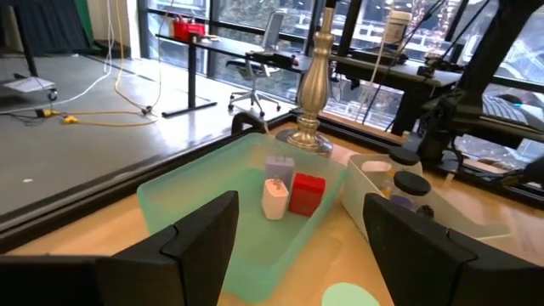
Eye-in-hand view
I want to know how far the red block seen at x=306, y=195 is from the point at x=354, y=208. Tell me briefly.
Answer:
roughly 0.3 ft
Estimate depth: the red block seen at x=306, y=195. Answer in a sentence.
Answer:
The red block seen at x=306, y=195 sits about 1.3 ft away.
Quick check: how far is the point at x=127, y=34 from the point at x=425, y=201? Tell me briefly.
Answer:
16.6 ft
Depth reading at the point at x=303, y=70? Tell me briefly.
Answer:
Around 6.6 ft.
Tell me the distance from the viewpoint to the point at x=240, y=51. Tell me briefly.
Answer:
7.5 ft, roughly.
